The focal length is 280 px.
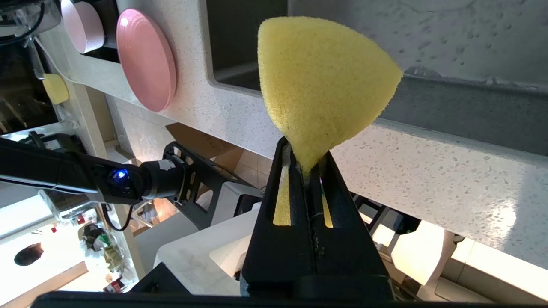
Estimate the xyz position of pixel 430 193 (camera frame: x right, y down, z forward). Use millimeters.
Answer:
(170, 42, 299)

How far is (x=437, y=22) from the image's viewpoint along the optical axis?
41.1cm

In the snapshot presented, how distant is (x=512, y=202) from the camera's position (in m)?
0.252

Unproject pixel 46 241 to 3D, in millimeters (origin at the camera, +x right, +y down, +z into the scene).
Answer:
(-2586, 974, 3103)

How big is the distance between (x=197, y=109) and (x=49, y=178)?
269 millimetres

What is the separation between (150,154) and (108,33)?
2.487 meters

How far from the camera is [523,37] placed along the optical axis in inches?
14.10

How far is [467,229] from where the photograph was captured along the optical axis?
28.6 centimetres

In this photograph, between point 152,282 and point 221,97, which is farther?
point 221,97

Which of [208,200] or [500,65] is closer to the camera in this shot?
[500,65]

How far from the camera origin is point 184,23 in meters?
0.475

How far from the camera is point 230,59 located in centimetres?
50.6

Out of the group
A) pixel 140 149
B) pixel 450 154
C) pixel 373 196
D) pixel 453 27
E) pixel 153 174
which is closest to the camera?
pixel 450 154

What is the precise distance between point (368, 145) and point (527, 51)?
259 millimetres

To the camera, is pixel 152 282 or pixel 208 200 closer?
pixel 152 282

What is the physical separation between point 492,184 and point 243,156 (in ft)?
5.567

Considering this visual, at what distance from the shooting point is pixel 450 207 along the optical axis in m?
0.290

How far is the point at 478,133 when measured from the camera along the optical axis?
0.278 metres

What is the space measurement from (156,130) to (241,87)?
8.175 ft

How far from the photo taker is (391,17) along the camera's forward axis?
447mm

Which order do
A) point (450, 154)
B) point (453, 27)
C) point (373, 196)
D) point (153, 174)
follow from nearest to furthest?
point (450, 154) < point (373, 196) < point (453, 27) < point (153, 174)

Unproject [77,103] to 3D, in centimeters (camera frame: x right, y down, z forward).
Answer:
(-78.1, -20.4, 108.2)

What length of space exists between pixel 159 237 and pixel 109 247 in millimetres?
450
